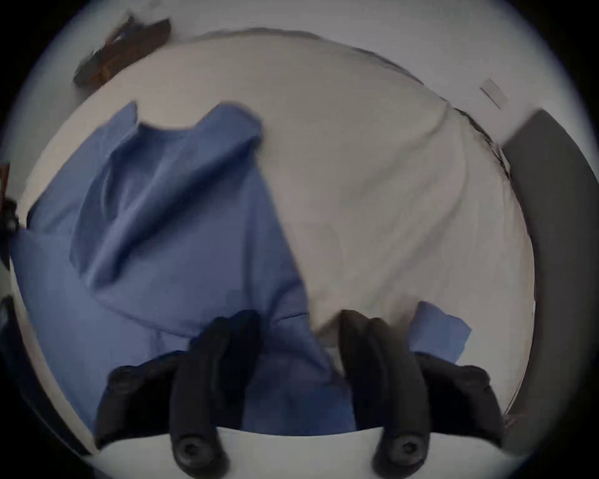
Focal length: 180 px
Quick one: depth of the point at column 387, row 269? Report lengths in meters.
0.120 m.
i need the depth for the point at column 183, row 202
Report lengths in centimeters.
11.7 cm.
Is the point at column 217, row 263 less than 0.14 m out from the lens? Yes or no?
Yes.
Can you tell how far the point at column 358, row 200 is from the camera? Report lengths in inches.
5.3 in.
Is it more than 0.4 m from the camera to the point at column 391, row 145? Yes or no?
No.
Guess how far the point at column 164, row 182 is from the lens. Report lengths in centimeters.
10.7 cm.
